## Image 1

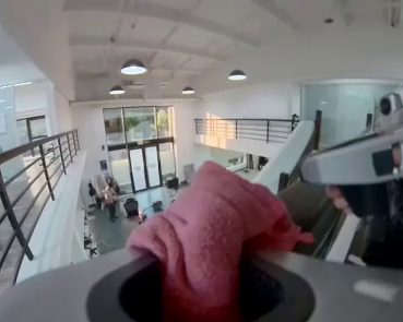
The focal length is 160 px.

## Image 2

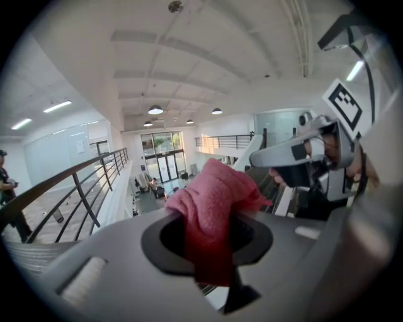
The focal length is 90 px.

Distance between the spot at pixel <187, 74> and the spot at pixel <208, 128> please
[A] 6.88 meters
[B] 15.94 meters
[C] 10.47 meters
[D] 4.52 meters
D

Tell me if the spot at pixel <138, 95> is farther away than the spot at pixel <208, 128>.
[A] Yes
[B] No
B

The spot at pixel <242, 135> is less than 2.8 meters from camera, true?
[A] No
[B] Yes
A

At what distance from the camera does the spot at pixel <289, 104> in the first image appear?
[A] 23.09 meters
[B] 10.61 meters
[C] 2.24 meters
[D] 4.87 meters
D

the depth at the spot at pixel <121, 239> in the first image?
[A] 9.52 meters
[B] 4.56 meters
B

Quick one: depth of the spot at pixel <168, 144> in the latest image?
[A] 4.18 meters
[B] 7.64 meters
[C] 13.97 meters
B

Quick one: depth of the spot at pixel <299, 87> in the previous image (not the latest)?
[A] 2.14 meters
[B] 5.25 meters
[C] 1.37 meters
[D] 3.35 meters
B

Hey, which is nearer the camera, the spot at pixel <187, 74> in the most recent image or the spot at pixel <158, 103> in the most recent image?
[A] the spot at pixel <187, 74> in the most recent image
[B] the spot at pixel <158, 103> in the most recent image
A

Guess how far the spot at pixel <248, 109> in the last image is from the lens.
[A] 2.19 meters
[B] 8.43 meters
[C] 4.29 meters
C

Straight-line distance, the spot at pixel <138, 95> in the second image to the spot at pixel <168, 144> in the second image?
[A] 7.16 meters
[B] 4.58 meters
B

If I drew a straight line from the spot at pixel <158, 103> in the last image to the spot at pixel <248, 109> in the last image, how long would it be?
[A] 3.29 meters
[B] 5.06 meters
B

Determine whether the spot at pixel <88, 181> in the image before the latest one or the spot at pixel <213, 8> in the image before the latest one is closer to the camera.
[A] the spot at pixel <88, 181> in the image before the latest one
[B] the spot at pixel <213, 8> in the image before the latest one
B

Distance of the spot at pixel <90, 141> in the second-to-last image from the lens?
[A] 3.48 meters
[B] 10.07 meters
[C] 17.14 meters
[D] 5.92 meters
D

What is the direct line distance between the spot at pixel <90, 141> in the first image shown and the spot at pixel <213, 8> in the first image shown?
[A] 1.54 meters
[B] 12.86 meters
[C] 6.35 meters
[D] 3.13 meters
C

